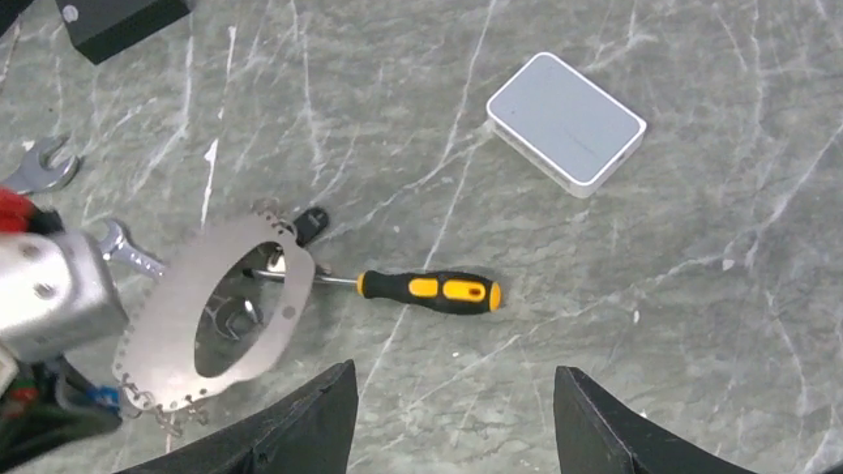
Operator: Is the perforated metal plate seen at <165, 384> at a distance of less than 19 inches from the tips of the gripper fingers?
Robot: yes
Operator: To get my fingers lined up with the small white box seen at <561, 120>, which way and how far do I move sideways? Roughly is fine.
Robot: right: 3 inches
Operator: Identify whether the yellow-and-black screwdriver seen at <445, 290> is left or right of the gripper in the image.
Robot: left
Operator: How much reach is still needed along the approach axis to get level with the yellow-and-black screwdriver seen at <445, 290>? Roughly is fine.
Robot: 7 inches
